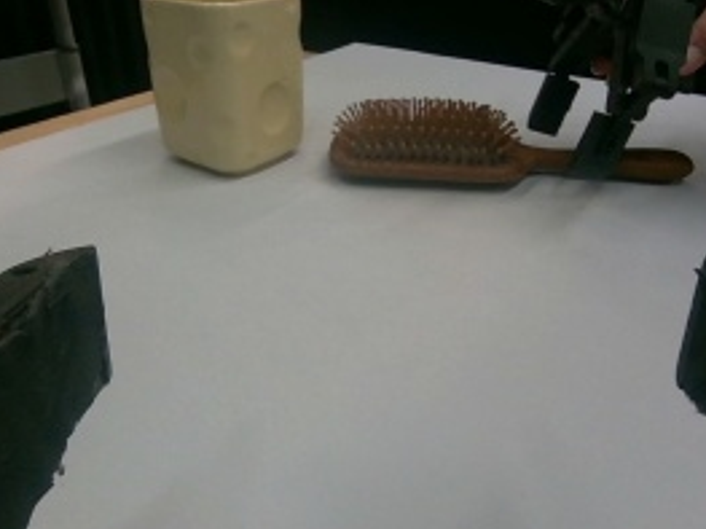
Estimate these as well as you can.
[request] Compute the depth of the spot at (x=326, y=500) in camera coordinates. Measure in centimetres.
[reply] 18.4cm
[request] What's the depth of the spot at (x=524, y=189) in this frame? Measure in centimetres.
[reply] 38.2cm
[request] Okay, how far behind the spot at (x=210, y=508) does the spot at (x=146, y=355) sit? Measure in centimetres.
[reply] 5.8cm
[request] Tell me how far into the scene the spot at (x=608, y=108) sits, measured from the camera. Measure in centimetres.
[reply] 32.7cm
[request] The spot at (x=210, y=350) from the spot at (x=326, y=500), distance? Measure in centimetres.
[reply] 8.7cm
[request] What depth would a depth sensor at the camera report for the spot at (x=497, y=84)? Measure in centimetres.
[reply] 59.2cm
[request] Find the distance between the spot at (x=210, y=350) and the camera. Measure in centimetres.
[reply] 24.3cm
